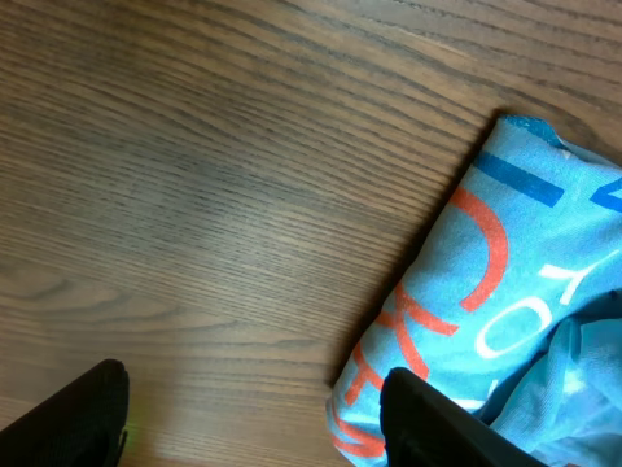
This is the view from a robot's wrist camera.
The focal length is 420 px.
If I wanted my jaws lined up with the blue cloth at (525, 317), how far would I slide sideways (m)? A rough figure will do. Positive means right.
0.12
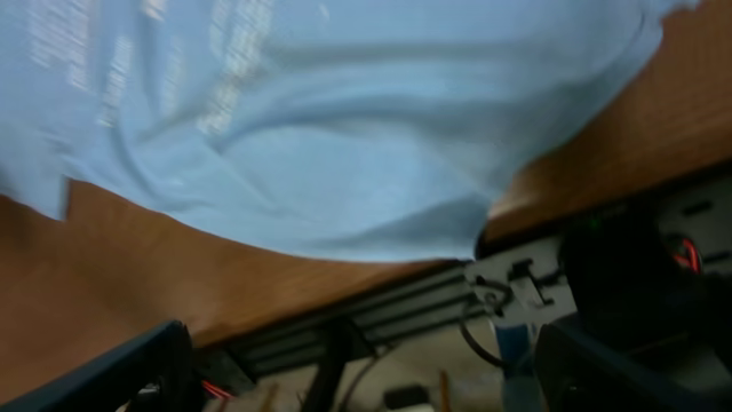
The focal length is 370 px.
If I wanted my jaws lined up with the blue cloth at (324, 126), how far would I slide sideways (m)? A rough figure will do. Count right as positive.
-0.03
